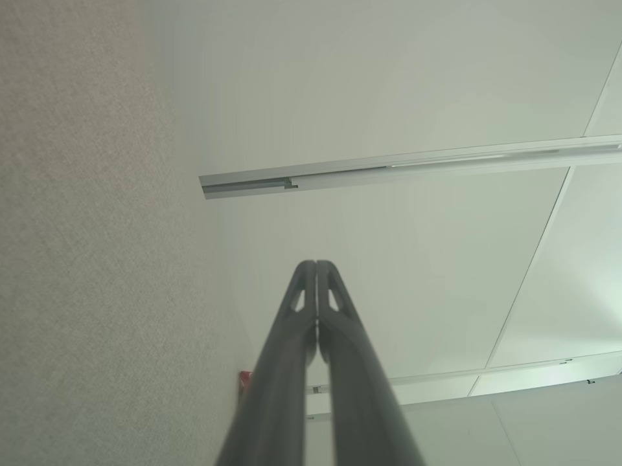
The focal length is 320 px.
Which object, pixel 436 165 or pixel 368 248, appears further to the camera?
pixel 368 248

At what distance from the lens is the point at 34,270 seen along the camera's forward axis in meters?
0.184

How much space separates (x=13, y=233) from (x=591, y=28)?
813 mm

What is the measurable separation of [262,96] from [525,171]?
547 millimetres

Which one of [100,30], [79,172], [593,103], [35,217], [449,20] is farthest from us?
[593,103]

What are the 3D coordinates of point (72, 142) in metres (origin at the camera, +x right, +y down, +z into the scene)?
(-0.167, -0.063, 0.224)

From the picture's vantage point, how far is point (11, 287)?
0.170 m

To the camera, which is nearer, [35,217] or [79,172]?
[35,217]

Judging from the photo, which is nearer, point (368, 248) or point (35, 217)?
point (35, 217)

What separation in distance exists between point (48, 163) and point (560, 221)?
91.1cm

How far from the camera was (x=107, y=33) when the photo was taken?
0.916 feet

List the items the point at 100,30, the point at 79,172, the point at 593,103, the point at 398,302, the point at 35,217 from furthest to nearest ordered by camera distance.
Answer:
the point at 398,302 > the point at 593,103 > the point at 100,30 > the point at 79,172 > the point at 35,217

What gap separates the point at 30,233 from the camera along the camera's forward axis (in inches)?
7.25

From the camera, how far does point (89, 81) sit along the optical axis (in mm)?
249

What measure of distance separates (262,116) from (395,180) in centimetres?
29.0

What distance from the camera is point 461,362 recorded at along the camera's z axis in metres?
0.981

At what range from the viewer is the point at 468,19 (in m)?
0.508

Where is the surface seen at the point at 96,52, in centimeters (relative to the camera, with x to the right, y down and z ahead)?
(-17.5, -14.7, 26.1)

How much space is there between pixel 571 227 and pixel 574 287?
0.217 meters

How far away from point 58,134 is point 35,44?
55mm

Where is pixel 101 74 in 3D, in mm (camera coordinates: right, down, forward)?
(-173, -132, 266)

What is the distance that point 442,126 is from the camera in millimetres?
593

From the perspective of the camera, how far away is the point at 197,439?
0.399 metres
